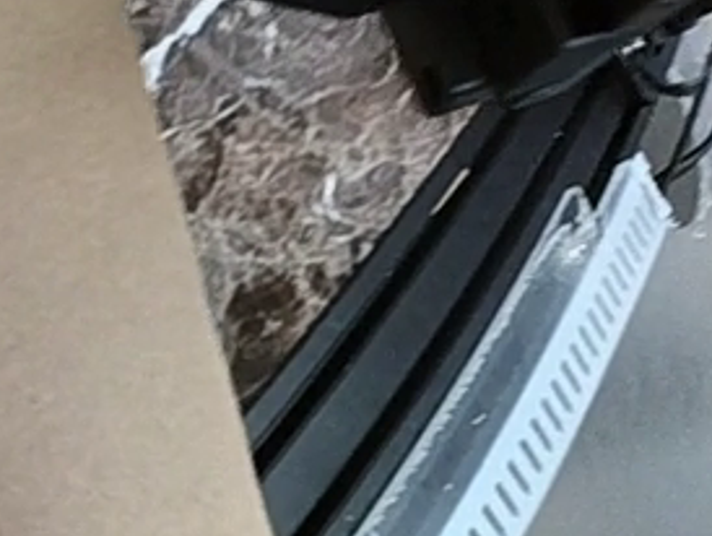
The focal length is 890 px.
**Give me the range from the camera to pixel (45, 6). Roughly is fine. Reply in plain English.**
In camera coordinates, pixel (45, 6) has a depth of 13 cm.

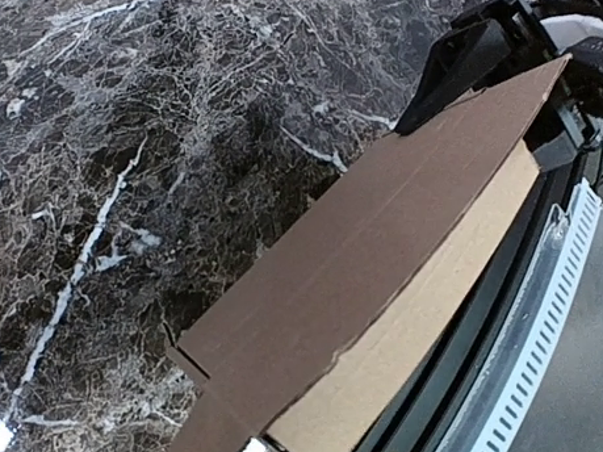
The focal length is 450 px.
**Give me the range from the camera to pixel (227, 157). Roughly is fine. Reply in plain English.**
In camera coordinates, pixel (227, 157) has a depth of 30 cm.

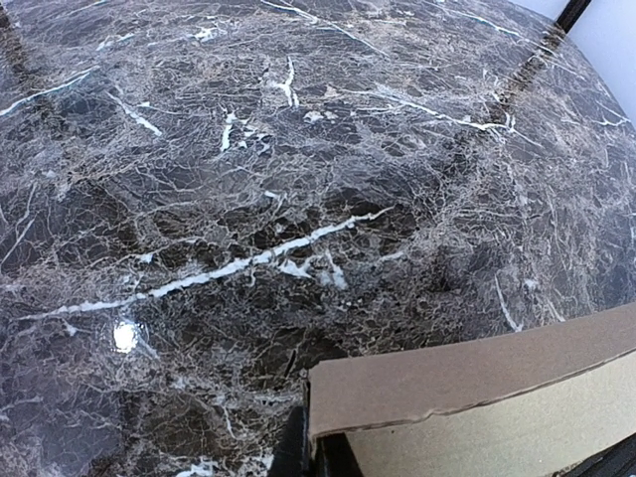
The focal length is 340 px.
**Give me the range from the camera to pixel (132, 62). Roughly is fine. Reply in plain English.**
In camera coordinates, pixel (132, 62) has a depth of 27 cm.

